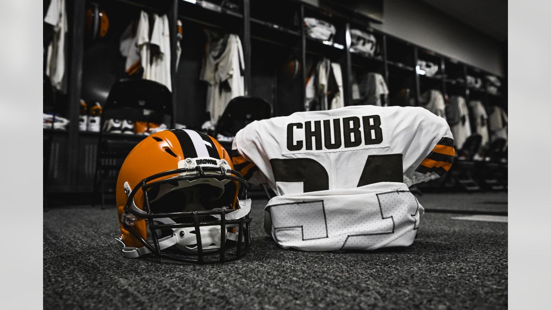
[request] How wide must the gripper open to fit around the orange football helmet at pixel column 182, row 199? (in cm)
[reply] 28.8 centimeters.
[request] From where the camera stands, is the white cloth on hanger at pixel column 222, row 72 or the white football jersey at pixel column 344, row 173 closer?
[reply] The white football jersey.
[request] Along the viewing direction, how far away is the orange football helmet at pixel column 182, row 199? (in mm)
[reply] 944 millimeters.
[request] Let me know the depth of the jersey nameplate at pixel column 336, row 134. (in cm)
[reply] 95.2 centimeters.
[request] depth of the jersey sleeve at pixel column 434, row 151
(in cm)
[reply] 93.6 centimeters.
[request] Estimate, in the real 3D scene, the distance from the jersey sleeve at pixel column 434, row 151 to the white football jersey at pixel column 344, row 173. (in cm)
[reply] 19.9 centimeters.
